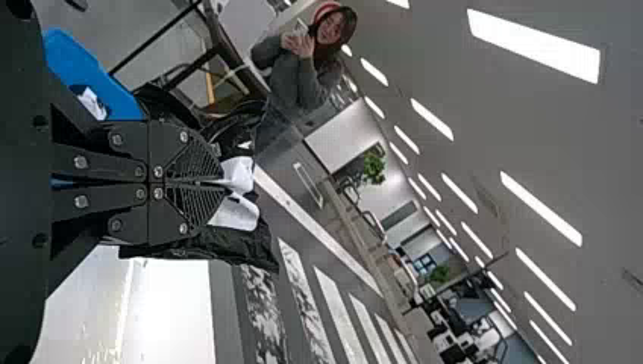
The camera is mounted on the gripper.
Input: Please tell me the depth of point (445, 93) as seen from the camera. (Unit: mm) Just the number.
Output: 4309
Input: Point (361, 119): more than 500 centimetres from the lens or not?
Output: yes
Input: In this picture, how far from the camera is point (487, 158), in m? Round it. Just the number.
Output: 4.34
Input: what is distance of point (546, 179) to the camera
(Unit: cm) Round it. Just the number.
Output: 341
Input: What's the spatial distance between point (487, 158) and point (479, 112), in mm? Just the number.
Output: 790
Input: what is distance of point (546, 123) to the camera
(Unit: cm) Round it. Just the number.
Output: 289
